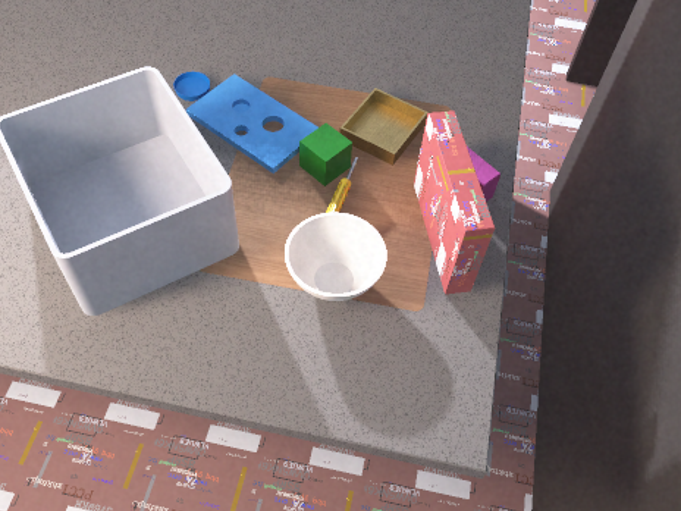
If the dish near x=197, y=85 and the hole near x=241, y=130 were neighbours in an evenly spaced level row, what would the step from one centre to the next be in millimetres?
138
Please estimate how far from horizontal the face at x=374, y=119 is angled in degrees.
0
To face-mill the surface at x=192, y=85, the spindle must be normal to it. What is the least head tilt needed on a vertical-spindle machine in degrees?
1
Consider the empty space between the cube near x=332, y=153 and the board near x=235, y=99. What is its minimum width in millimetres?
20
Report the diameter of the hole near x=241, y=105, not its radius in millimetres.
30
